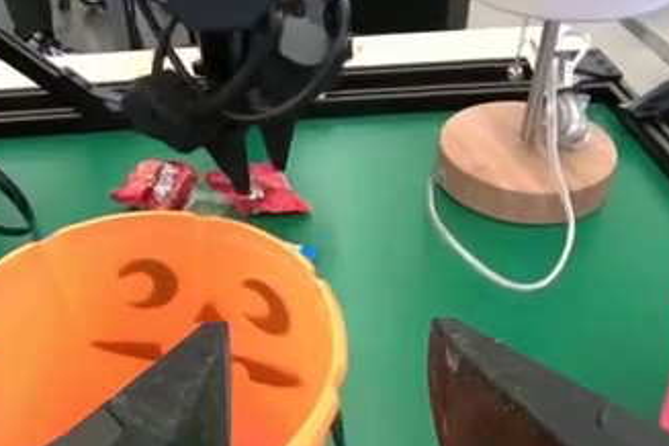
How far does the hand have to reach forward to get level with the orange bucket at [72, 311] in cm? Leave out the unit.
21.6

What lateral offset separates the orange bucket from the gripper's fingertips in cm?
left by 11.0

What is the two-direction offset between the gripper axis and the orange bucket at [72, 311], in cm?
left by 11.0 and down by 9.9

